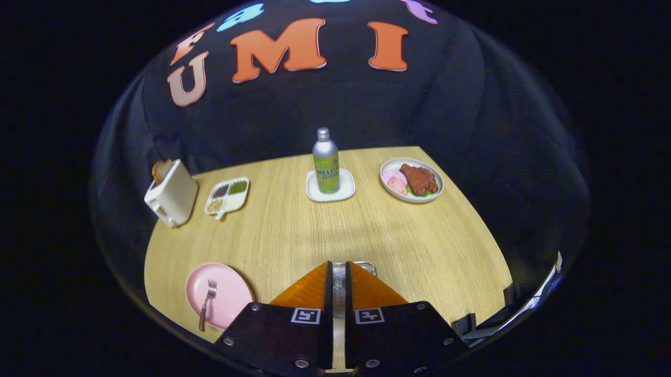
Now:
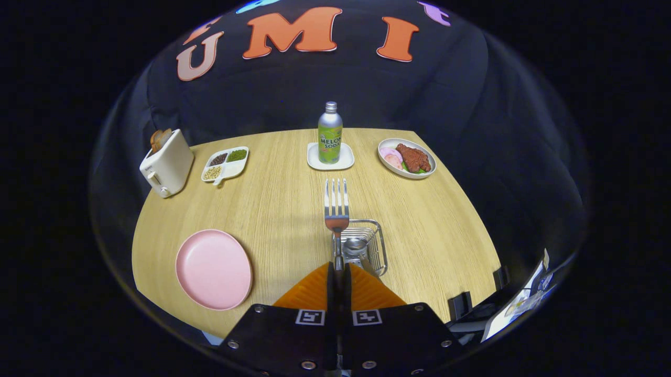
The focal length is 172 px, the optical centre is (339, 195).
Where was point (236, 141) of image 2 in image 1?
[237, 170]
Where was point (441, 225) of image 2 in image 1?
[449, 252]
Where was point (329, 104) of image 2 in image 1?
[321, 132]
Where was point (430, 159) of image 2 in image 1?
[437, 178]
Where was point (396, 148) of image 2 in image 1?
[400, 170]
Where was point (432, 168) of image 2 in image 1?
[440, 189]
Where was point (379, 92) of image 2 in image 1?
[377, 108]
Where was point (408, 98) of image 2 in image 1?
[408, 111]
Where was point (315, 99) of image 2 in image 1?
[313, 121]
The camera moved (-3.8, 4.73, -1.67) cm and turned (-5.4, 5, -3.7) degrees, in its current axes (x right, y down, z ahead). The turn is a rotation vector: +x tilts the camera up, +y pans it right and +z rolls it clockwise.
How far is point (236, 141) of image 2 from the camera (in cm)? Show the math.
Same point in image 1: (237, 170)
Lens distortion: too large to triangulate
Depth by eye ≈ 58.7 cm
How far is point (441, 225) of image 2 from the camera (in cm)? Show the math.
Same point in image 1: (449, 252)
Lens distortion: too large to triangulate
Depth by eye ≈ 36.2 cm
